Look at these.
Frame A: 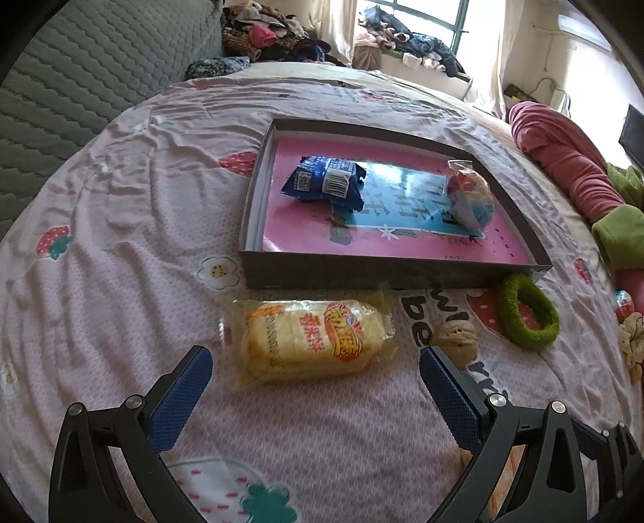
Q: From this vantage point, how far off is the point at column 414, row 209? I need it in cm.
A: It's about 23.2 cm away.
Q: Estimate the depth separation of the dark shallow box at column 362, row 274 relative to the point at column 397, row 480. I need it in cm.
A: Estimated 6.7 cm.
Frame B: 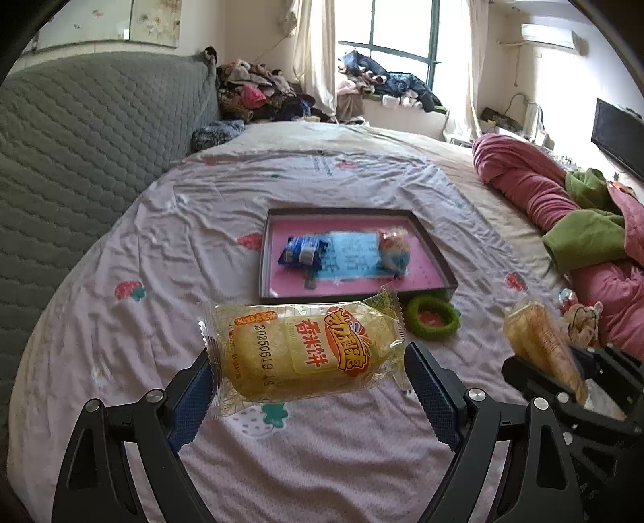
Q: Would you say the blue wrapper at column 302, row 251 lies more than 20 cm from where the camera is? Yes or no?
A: Yes.
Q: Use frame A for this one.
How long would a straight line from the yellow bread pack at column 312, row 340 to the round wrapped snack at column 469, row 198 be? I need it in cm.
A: I'd say 19.8 cm.
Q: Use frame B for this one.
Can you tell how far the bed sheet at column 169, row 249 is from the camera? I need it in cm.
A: It's 41.7 cm away.
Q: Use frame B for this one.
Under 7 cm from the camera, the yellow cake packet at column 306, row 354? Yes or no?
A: No.
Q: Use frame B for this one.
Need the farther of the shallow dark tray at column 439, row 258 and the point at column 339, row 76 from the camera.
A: The point at column 339, row 76 is more distant.
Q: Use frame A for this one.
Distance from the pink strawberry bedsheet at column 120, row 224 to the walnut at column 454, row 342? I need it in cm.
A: Best guess: 29.2 cm.
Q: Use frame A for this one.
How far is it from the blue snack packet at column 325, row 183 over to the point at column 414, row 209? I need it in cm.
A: About 9.6 cm.
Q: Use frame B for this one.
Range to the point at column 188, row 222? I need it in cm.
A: Depth: 47.8 cm.
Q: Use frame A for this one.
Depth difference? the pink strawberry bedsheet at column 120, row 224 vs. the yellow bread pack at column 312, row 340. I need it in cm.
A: 5.6 cm behind.
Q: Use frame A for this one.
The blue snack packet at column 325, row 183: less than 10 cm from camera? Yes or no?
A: No.
